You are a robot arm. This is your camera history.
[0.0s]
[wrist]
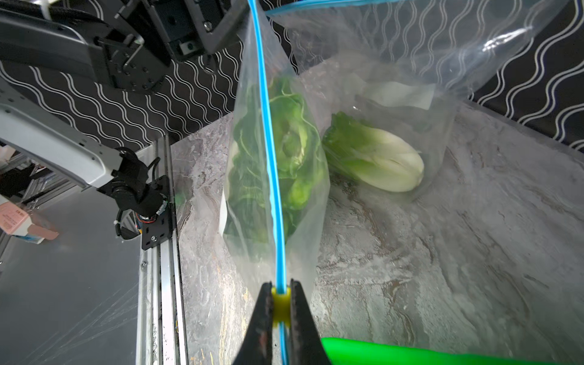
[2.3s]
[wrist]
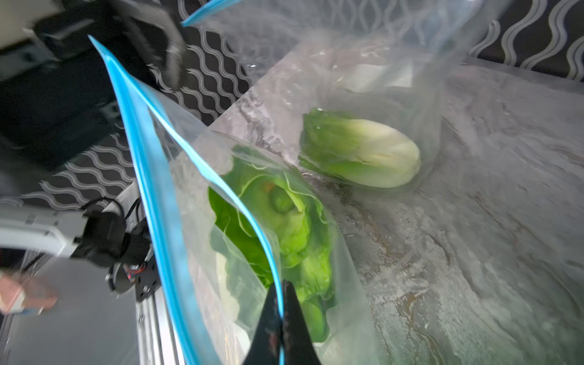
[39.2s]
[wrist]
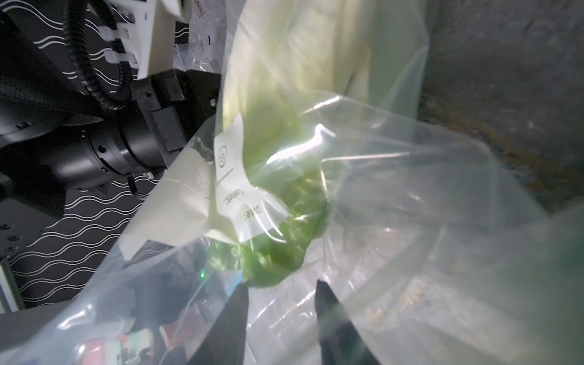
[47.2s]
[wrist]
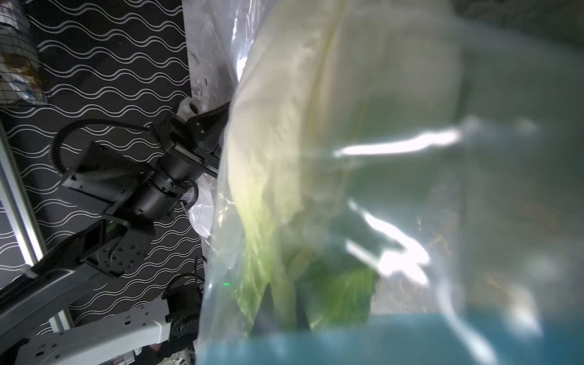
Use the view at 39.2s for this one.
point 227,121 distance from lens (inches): 3.9
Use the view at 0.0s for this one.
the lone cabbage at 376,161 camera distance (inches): 13.6
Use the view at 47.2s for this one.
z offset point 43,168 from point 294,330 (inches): 16.2
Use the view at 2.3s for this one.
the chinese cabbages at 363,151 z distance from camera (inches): 11.5
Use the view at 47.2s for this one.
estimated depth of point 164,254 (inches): 27.2
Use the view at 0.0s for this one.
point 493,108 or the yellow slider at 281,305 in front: yellow slider at 281,305
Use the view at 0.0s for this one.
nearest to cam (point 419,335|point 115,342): point 419,335
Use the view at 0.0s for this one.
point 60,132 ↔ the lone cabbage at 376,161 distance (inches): 20.6
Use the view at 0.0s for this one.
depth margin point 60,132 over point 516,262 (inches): 1.8
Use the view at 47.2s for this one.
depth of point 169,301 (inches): 16.6
